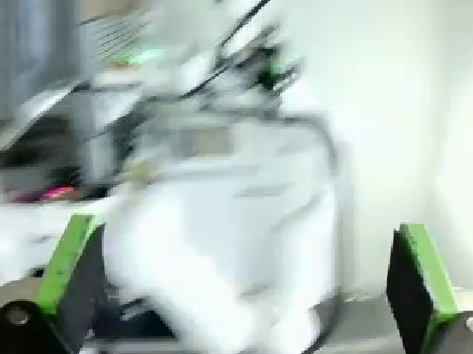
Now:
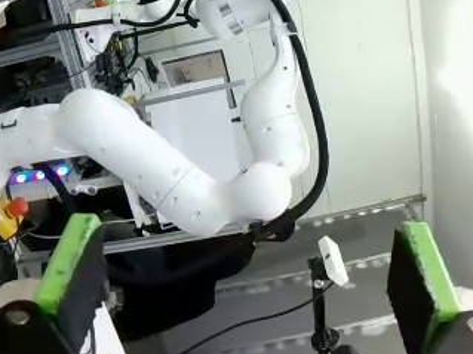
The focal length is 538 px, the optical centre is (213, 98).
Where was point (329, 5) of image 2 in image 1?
[346, 87]
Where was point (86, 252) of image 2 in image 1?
on the gripper
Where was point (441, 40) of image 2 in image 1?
[453, 137]
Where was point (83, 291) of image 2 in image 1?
on the gripper
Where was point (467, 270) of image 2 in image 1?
out of view
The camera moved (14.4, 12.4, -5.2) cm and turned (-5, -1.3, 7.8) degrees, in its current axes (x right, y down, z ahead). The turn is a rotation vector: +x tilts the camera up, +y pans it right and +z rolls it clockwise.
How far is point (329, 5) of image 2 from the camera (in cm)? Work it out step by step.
Match in image 1: (346, 87)
Lens distortion: small
Corrected for the turn = (346, 87) rotated by (5, 1.3, -7.8) degrees = (354, 21)
Shift in x = 354 - 329 = 25 px
Pixels from centre = 354 - 213 = 141 px
Depth = (focal length × move right - pixels from centre × move ahead) / shift = (538 × 14.4 - 141 × (-5.2)) / 25 = (7747.2 - (-733.2)) / 25 = 8480.4 / 25 = 339.2 cm
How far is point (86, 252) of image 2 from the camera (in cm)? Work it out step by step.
Match in image 1: it moves with the camera, so can't triangulate
Depth by eye ≈ 12.2 cm
